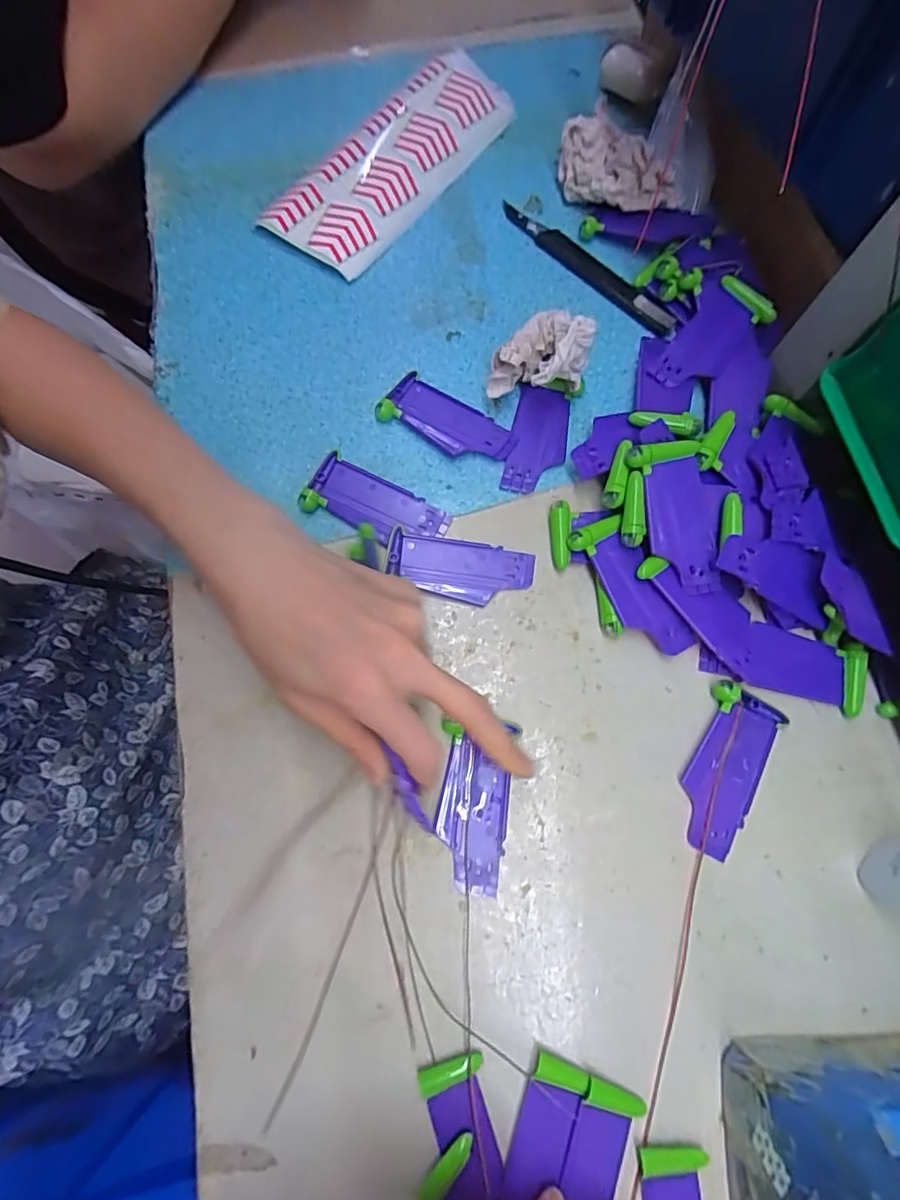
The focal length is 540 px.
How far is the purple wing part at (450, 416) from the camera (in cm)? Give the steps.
Opposite edges: (388, 392), (509, 452)
Actual span across the line of sight ≈ 8.9 cm
Span in the image = √((509 − 388)² + (452 − 392)²) = 135 px
Depth = focal length × actual span / span in the image = 540 × 8.9 / 135 = 35.6 cm
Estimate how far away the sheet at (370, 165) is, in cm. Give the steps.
Opposite edges: (303, 253), (485, 75)
Actual span across the line of sight ≈ 20.1 cm
Span in the image = √((485 − 303)² + (253 − 75)²) = 255 px
Depth = focal length × actual span / span in the image = 540 × 20.1 / 255 = 42.6 cm
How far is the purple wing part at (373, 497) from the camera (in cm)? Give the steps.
Opposite edges: (318, 466), (443, 534)
Actual span across the line of sight ≈ 8.9 cm
Span in the image = √((443 − 318)² + (534 − 466)²) = 142 px
Depth = focal length × actual span / span in the image = 540 × 8.9 / 142 = 33.8 cm
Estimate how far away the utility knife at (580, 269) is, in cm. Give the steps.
Opposite edges: (502, 203), (673, 332)
Actual span across the line of sight ≈ 15.8 cm
Span in the image = √((673 − 502)² + (332 − 203)²) = 214 px
Depth = focal length × actual span / span in the image = 540 × 15.8 / 214 = 39.9 cm
